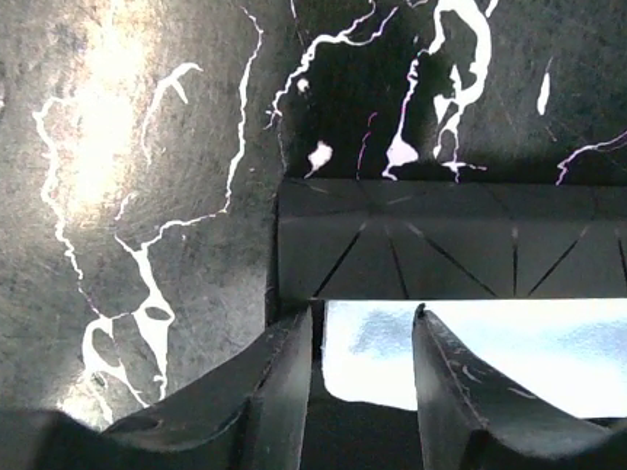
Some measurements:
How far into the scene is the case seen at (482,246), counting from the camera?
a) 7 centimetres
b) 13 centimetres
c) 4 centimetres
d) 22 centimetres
b)
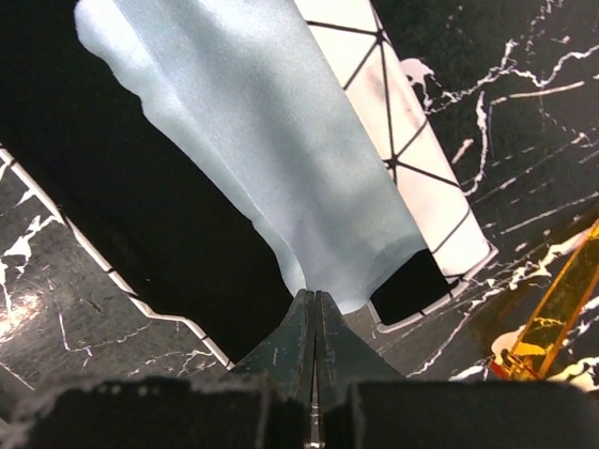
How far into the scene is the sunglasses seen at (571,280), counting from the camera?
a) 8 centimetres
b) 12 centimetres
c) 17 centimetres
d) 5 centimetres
c)
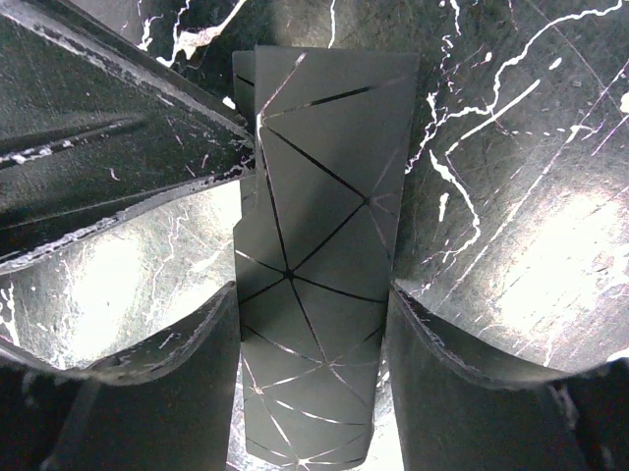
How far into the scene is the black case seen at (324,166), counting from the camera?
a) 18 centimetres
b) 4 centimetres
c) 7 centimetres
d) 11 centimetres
d)
